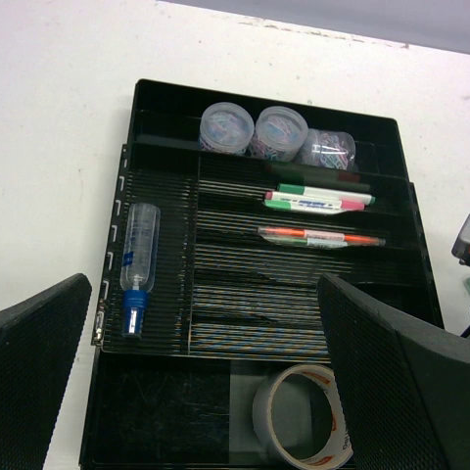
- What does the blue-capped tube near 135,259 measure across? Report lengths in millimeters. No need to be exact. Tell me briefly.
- 31 millimeters
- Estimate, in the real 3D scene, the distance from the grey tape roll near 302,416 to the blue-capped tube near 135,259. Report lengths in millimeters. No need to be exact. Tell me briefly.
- roughly 217 millimeters
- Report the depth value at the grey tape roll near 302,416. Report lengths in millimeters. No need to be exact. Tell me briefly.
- I'd say 360 millimeters.
